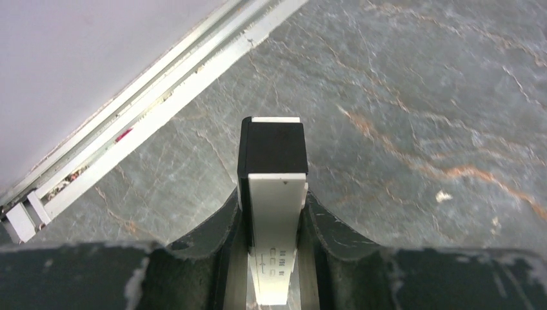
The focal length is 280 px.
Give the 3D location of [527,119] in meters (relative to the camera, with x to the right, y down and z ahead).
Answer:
(0.178, -0.026, 0.196)

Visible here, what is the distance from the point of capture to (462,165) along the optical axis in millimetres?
201

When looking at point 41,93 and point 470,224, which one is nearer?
point 470,224

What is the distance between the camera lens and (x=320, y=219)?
9.6 cm

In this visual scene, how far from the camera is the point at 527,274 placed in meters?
0.032

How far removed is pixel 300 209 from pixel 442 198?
0.486 feet

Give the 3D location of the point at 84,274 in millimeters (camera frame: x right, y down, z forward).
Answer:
(-22, 14, 32)

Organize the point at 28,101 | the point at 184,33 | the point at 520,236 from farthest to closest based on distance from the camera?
the point at 184,33 > the point at 28,101 > the point at 520,236

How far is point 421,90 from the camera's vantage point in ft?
0.683

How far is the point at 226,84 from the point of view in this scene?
0.232 meters

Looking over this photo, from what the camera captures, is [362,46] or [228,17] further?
[228,17]

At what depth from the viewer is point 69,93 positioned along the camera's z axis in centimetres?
25.2

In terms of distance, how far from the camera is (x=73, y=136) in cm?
29.3

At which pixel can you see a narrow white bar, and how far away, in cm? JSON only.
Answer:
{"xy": [273, 216], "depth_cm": 10.8}

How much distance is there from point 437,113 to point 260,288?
175 mm

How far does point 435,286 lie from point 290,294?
204mm

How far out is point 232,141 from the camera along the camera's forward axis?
0.747 ft

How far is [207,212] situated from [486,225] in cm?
20.8
